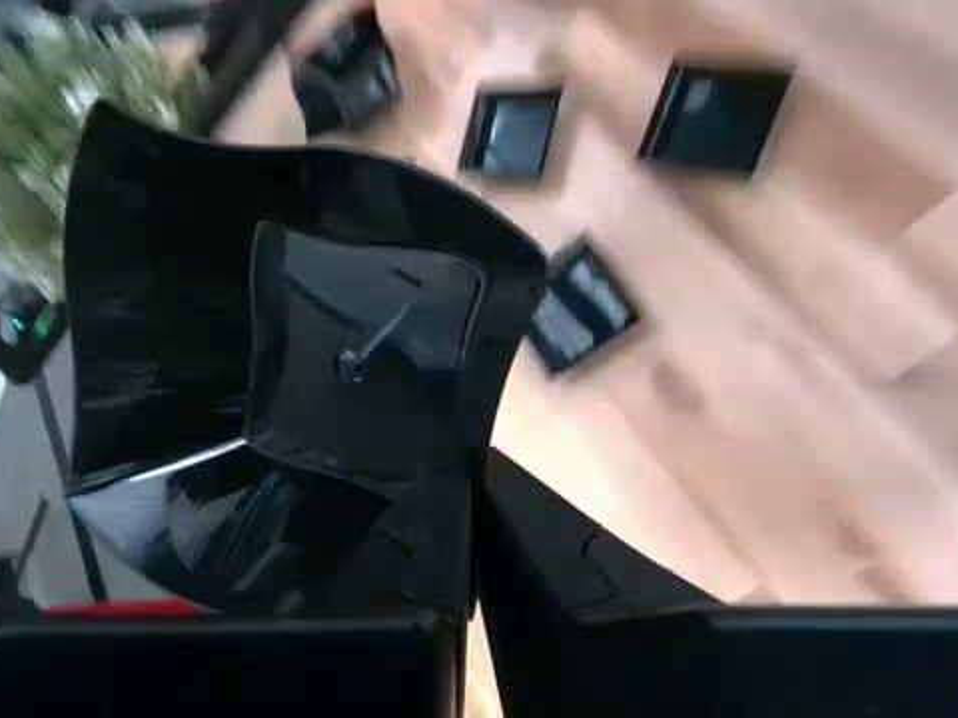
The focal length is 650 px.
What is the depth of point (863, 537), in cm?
28.8
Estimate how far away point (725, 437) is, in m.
0.325
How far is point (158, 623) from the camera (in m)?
0.035
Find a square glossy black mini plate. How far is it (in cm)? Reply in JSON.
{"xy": [717, 106], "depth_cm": 34.0}
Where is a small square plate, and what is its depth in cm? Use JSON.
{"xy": [585, 316], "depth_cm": 36.7}
